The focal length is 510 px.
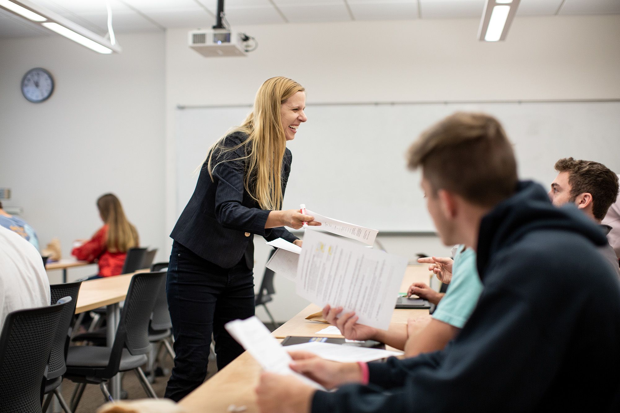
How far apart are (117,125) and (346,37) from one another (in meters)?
2.63

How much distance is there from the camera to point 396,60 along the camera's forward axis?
5047 millimetres

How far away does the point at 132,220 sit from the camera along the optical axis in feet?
18.2

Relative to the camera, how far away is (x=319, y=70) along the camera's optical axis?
5.13 m

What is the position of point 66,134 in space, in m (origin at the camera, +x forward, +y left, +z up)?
(5.71, 2.70, 0.80)

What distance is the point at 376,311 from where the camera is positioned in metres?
1.10

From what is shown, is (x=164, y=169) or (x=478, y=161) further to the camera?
(x=164, y=169)

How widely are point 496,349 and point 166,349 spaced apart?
3.99m

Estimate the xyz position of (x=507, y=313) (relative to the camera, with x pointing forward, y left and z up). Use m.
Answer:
(0.64, -0.25, -0.13)

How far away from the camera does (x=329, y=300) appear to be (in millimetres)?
1146

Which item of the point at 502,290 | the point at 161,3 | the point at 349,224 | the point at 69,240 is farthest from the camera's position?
the point at 69,240

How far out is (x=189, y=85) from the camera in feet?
17.5

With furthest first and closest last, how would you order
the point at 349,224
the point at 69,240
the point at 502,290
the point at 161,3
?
1. the point at 69,240
2. the point at 161,3
3. the point at 349,224
4. the point at 502,290

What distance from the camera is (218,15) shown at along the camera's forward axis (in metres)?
4.09

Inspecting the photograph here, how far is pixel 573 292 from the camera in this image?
2.05 ft

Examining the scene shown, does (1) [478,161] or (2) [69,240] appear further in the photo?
(2) [69,240]

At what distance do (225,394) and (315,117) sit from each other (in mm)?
4401

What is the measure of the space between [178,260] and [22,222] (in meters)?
2.05

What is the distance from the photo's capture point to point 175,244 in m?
1.81

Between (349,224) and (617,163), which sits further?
(617,163)

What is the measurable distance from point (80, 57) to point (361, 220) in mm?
3563

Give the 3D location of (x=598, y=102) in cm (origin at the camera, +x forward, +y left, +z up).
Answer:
(481, -269, 98)

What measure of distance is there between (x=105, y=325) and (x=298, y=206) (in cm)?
216
